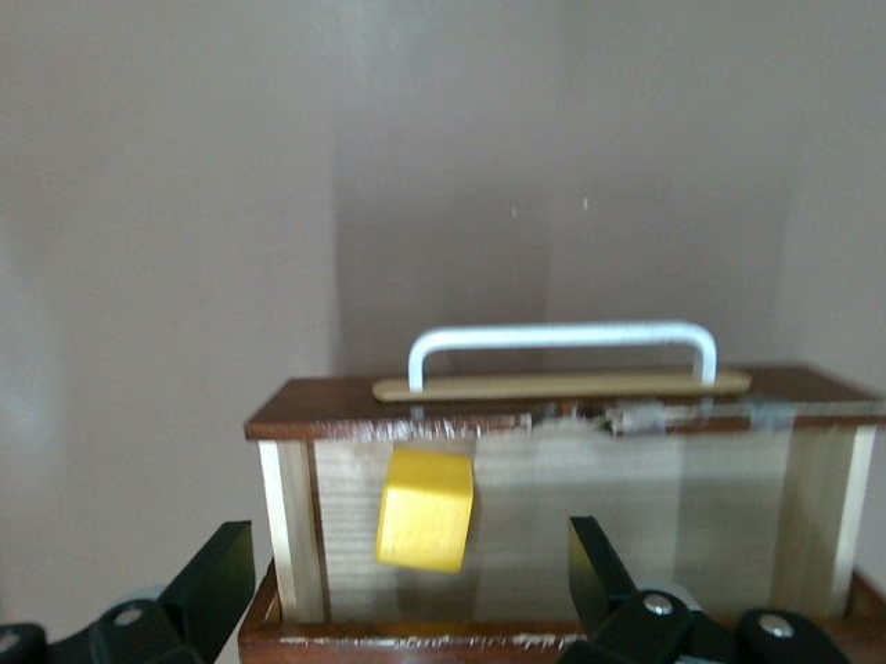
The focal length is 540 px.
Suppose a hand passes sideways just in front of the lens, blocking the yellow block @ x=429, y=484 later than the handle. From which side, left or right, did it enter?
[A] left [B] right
B
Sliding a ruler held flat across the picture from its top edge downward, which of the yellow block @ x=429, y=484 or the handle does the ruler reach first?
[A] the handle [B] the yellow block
A
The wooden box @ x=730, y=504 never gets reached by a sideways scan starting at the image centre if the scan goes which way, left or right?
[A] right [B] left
B
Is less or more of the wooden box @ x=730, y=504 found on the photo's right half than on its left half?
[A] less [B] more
B
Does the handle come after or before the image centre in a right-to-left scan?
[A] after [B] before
B
